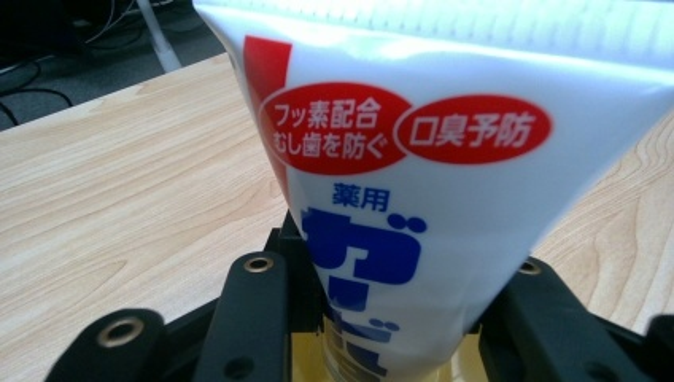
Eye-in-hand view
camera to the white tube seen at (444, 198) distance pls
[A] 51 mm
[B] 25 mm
A
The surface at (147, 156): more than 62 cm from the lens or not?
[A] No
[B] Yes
A
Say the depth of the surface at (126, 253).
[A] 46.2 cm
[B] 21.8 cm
B
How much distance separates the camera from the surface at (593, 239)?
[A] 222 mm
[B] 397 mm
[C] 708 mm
A
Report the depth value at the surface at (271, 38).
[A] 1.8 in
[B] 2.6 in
A
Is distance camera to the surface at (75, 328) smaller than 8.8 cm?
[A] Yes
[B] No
B
